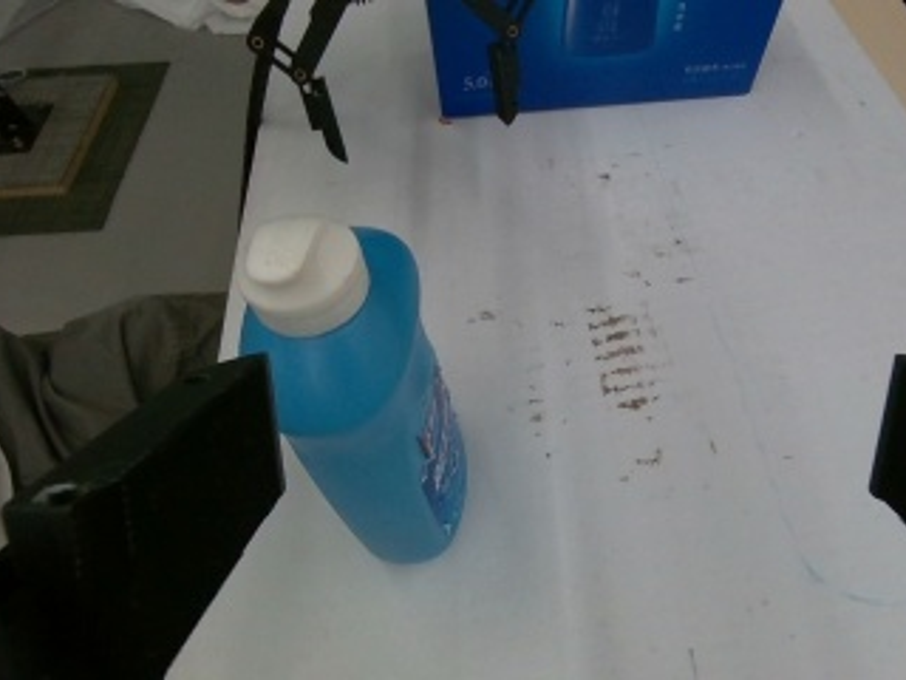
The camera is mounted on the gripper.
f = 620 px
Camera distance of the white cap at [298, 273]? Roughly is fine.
About 15 cm from the camera.
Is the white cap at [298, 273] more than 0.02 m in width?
Yes.
